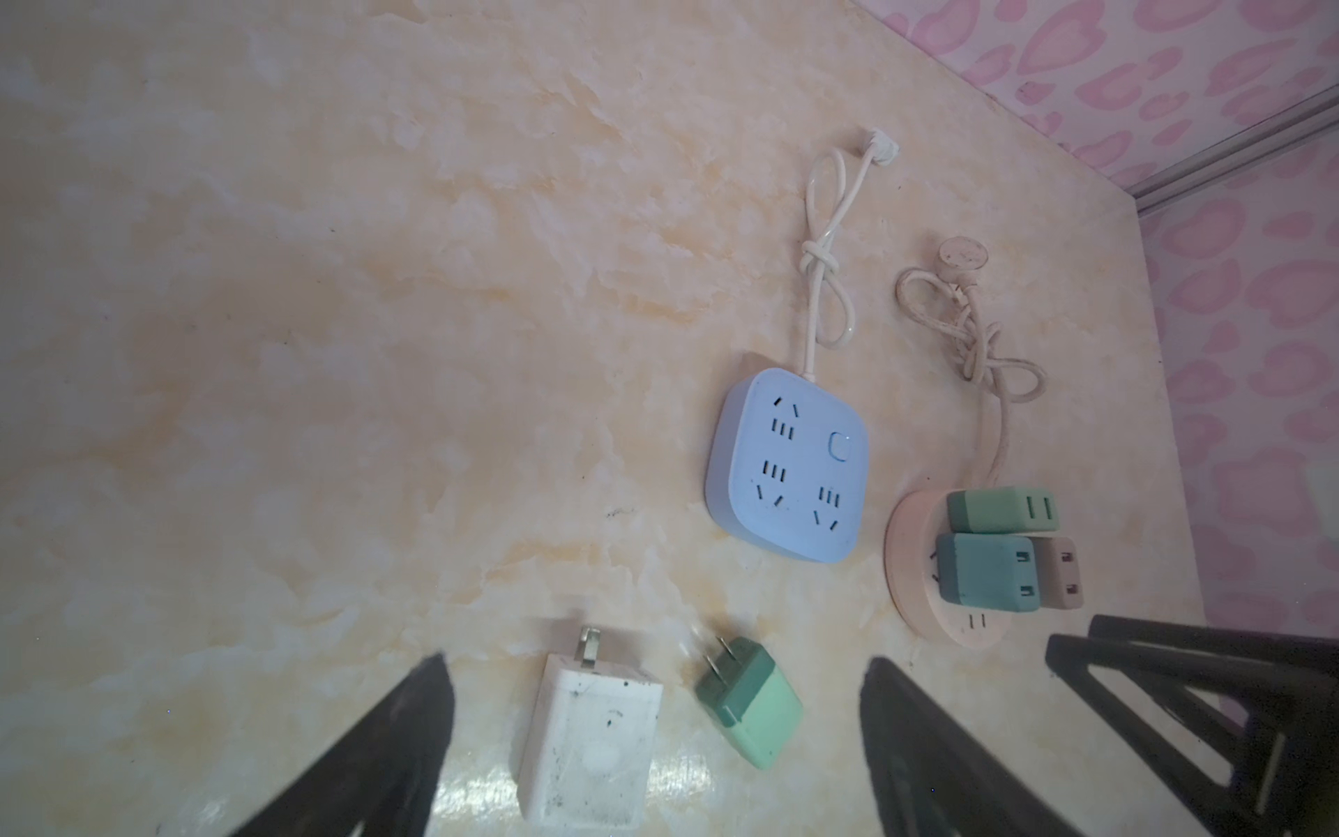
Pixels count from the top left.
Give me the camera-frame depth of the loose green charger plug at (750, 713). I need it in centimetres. Roughly 24.2 centimeters.
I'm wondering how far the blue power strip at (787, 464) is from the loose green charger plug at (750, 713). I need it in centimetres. About 12.5 centimeters, straight-line.
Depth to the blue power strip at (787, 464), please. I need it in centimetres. It's about 27.5 centimeters away.
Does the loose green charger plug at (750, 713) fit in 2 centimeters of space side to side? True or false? False
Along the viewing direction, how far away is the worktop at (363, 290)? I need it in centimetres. I'd estimate 23.0 centimeters.
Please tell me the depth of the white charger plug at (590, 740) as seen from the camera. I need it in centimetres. Maybe 20.5 centimeters.
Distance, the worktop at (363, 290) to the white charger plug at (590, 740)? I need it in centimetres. The distance is about 22.4 centimeters.
